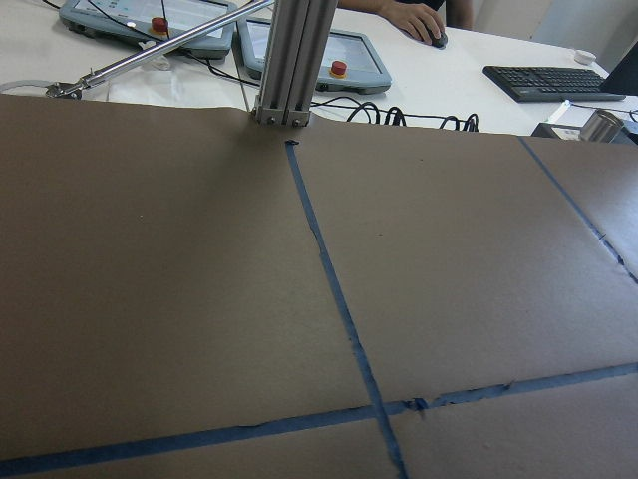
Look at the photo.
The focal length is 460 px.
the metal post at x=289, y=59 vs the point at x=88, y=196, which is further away the metal post at x=289, y=59
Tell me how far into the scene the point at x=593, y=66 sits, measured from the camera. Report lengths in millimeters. about 1426 mm
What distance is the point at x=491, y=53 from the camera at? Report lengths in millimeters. about 1283 mm
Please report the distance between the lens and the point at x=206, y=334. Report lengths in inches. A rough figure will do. about 15 in
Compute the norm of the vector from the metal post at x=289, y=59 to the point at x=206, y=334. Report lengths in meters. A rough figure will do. about 0.32 m
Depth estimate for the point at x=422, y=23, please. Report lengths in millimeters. about 1200 mm
